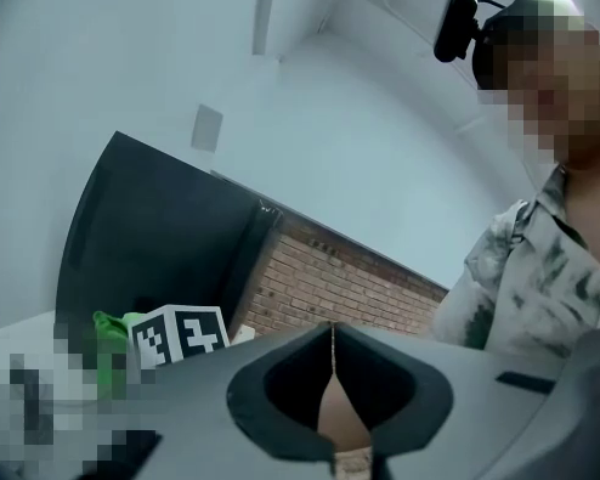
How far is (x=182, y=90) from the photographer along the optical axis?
1.874 feet

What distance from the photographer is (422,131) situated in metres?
1.273

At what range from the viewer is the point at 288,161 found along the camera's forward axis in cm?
103.6

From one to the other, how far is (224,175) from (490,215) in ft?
8.882

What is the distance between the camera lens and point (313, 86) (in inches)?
42.52

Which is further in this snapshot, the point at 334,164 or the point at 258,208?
the point at 334,164

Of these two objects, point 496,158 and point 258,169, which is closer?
point 258,169

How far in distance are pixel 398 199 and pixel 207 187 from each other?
127.5 centimetres

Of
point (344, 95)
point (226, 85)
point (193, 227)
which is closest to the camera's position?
point (193, 227)

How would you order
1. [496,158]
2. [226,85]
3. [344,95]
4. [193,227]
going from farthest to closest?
1. [496,158]
2. [344,95]
3. [226,85]
4. [193,227]

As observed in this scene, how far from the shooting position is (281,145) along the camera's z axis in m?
1.029

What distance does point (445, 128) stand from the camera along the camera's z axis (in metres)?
1.345

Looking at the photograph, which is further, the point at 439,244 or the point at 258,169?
the point at 439,244

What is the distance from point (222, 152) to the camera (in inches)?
37.81

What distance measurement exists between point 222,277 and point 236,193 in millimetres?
127

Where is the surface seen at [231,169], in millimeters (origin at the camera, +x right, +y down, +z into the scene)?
(-389, -384, 972)

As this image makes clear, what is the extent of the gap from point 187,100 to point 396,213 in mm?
1378

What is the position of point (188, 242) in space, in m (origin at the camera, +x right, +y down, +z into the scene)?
(-0.171, 0.005, 0.269)

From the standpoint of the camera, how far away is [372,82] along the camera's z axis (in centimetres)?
118.2

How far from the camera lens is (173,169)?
10.66 inches

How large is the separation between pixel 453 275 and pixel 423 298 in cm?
37.5

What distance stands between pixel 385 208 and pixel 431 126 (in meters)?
1.109

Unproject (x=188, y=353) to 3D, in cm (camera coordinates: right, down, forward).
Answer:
(-9.9, 9.7, 13.9)
